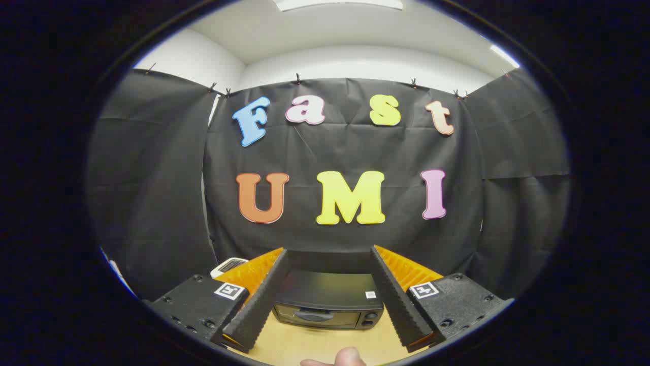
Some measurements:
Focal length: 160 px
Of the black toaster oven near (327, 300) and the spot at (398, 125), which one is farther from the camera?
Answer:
The spot at (398, 125)
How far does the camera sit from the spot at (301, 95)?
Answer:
0.813 m
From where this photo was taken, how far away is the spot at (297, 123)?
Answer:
0.812 m
